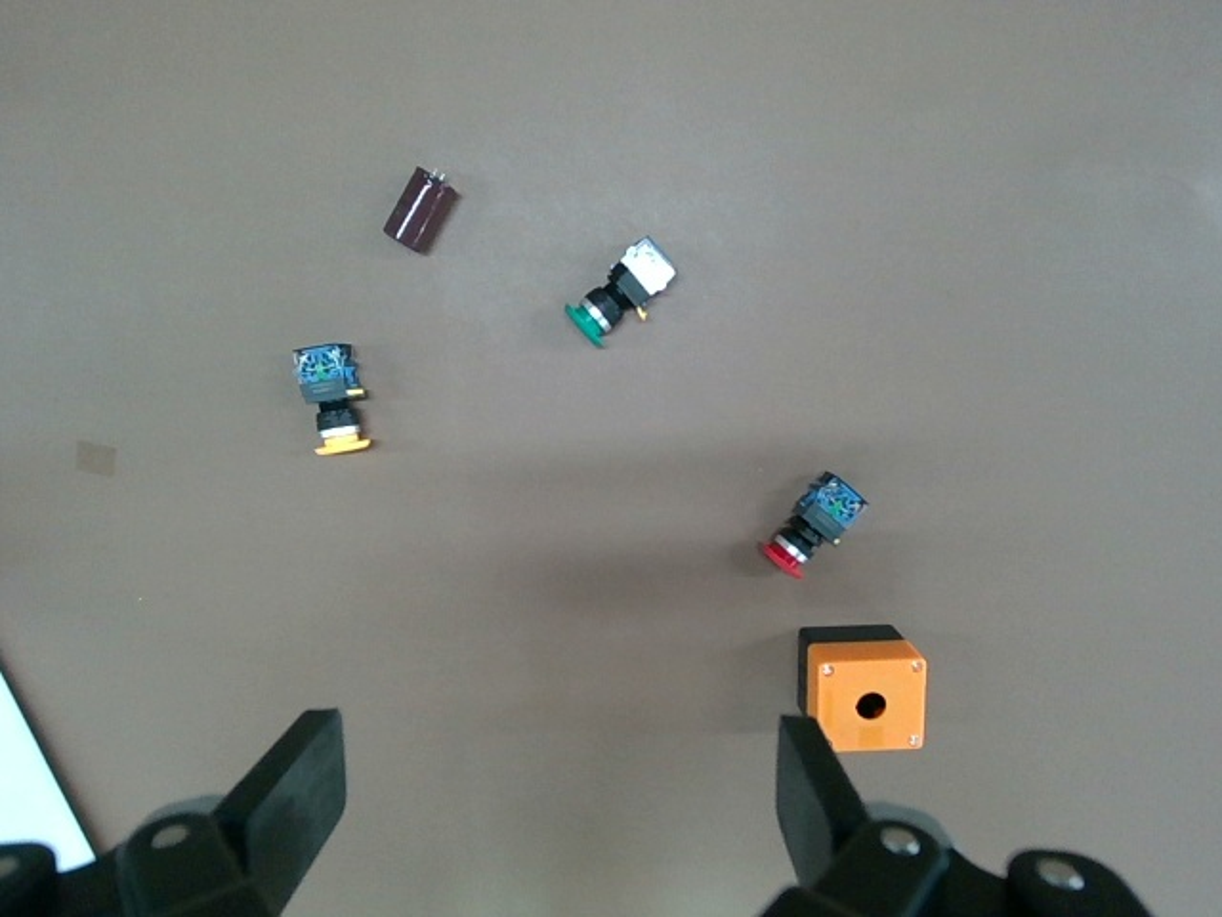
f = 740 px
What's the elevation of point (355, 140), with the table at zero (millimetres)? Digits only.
0
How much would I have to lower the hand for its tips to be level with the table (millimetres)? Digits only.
401
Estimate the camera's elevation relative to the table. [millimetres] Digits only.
551
